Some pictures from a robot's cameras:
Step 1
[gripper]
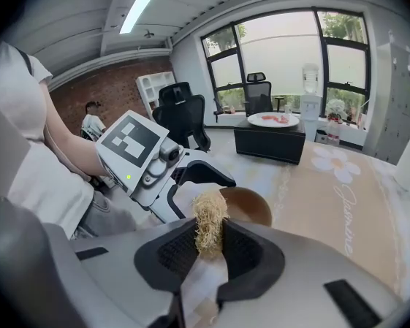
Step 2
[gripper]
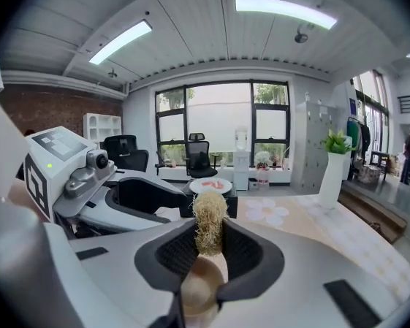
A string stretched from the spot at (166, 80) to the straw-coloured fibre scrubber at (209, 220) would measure 3.168 m.
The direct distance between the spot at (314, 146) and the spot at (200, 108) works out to 2.623 m.
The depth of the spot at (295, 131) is 1.889 m.
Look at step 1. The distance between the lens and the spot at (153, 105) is 2.452 m.
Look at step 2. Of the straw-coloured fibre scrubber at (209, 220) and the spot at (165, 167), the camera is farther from the spot at (165, 167).
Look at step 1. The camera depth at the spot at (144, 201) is 0.122 m.
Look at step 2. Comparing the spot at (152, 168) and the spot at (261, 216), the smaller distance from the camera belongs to the spot at (261, 216).
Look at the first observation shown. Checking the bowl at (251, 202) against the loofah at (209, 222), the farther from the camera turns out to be the bowl.
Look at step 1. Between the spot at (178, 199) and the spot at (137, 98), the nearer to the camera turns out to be the spot at (178, 199).
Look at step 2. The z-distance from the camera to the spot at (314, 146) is 1.527 m.
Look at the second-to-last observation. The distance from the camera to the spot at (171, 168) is 0.154 m.
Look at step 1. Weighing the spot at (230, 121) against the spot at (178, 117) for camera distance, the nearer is the spot at (178, 117).
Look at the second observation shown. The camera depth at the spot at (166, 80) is 2.280 m.
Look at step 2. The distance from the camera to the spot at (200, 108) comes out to 2.528 m.
